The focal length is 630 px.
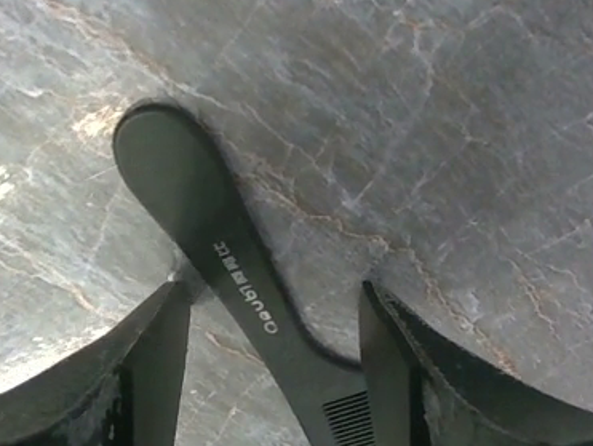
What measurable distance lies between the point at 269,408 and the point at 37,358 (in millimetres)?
65

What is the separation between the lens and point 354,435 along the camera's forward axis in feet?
0.59

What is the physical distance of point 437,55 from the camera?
11.8 centimetres

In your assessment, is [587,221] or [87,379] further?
[587,221]

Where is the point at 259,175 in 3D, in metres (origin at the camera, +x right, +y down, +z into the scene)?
(-0.008, -0.010, 0.133)

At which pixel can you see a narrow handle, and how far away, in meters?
[229, 250], 0.143 meters

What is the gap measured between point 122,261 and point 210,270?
0.069ft

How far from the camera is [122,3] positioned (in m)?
0.11

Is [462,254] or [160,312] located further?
[462,254]

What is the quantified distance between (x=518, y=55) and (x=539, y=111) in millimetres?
13

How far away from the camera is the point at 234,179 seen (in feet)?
0.44

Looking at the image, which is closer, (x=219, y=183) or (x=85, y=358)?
(x=85, y=358)

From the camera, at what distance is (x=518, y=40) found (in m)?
0.12

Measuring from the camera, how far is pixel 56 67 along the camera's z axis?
0.12 m

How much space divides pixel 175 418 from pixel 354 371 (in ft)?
0.17

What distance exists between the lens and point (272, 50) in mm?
118

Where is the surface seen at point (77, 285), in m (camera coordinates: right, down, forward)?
(-0.054, 0.015, 0.152)

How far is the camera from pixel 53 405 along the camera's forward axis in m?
0.08
